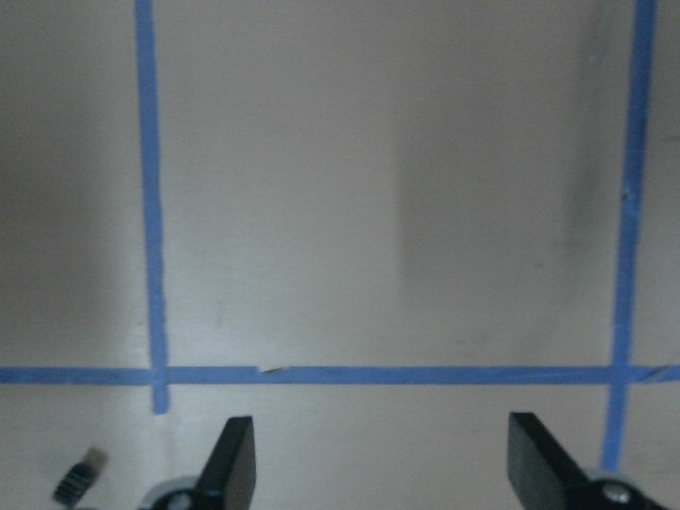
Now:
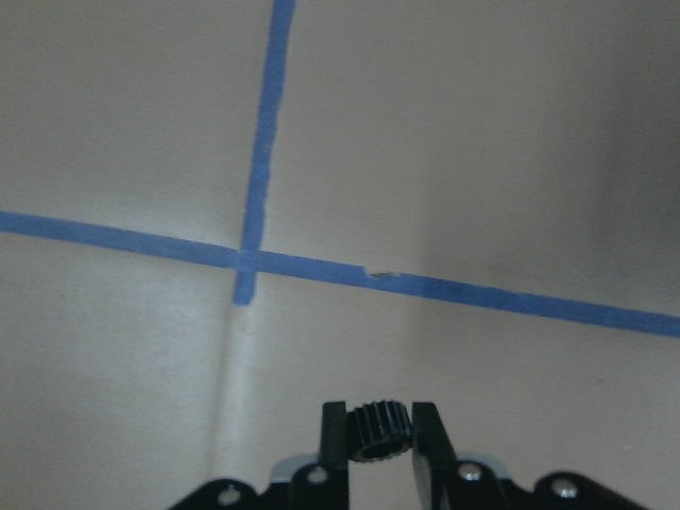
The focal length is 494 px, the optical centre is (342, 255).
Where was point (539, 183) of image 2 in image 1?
[389, 273]
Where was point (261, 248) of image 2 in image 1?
[168, 364]
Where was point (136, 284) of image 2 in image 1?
[73, 409]
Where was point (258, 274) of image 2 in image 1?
[169, 386]
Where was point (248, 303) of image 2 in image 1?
[164, 411]
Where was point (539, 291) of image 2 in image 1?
[407, 363]
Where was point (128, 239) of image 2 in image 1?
[58, 374]
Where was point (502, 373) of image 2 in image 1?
[389, 436]
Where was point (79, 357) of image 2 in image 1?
[41, 474]
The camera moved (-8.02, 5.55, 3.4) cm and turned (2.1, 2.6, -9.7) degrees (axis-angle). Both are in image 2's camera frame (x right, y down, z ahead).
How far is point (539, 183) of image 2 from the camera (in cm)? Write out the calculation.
Match in image 1: (389, 273)
Lens distortion: small
With the camera's turn undone = (389, 273) rotated by (-2.1, -2.6, 9.7) degrees = (361, 297)
Shift in x = 361 - 539 = -178 px
Pixels from centre = 361 - 342 = 19 px
Depth = (focal length * move right - pixels from centre * move ahead) / shift = (494 * (-8.02) - 19 * 3.4) / (-178) = (-3961.88 - 64.6) / (-178) = -4026.48 / (-178) = 22.6 cm
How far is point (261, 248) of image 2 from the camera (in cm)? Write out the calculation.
Match in image 1: (168, 364)
Lens distortion: small
With the camera's turn undone = (168, 364) rotated by (-2.1, -2.6, 9.7) degrees = (123, 351)
Shift in x = 123 - 261 = -138 px
Pixels from centre = 123 - 342 = -219 px
Depth = (focal length * move right - pixels from centre * move ahead) / shift = (494 * (-8.02) - (-219) * 3.4) / (-138) = (-3961.88 - (-744.6)) / (-138) = -3217.28 / (-138) = 23.3 cm
